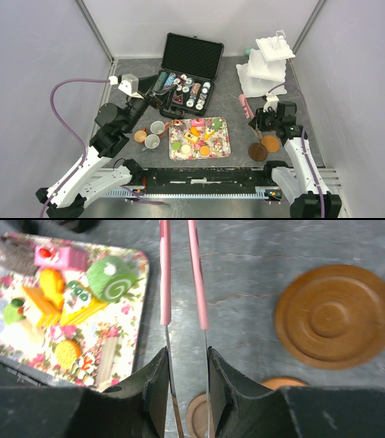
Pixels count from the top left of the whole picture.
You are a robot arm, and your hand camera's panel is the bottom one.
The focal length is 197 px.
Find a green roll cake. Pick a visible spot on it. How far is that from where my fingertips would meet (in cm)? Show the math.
Where the fingertips would meet: at (189, 351), depth ~ 15.0 cm
Green roll cake: at (110, 279), depth ~ 23.8 cm
Ahead = object depth - fingertip depth = 23.8 - 15.0 = 8.8 cm
Right of the fingertips ~ -9.6 cm
Down from the fingertips ~ -7.8 cm
Straight-line distance = sqrt(ahead**2 + right**2 + down**2) = sqrt(8.8**2 + (-9.6)**2 + (-7.8)**2) = 15.2 cm
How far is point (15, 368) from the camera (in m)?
0.37
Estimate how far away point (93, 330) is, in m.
0.30
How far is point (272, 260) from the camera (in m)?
0.23
